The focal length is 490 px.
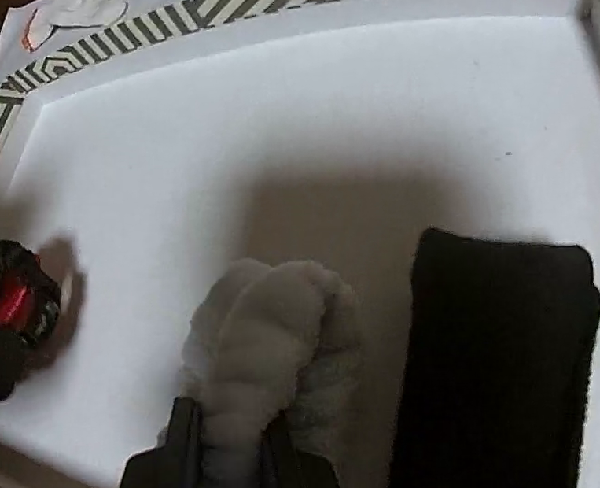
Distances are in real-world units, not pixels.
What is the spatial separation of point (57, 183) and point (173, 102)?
0.079 metres

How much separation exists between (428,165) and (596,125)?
0.218ft

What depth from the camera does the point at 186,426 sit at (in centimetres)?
9.8

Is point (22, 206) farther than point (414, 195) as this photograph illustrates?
Yes

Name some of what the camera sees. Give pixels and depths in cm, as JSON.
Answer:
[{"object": "flat black headband", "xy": [495, 382], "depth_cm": 9.7}, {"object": "fluffy grey-white headband", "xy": [266, 319], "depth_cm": 11.4}]

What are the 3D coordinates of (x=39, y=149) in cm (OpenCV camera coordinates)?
(-15.6, -6.2, 26.0)

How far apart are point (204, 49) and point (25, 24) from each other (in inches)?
11.71

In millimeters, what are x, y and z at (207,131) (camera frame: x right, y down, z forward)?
(-40, -50, 207)

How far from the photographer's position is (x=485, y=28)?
177 mm

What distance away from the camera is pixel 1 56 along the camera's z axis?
388 millimetres

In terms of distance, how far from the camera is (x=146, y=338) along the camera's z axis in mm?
172

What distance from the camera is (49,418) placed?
172mm

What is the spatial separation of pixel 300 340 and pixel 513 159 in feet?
0.323

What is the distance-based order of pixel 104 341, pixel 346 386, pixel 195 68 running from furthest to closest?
pixel 195 68 → pixel 104 341 → pixel 346 386

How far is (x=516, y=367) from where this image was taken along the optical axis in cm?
9.6

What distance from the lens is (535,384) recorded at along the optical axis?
0.304 feet

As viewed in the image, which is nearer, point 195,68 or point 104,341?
point 104,341

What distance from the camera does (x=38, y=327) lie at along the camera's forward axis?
0.171 metres
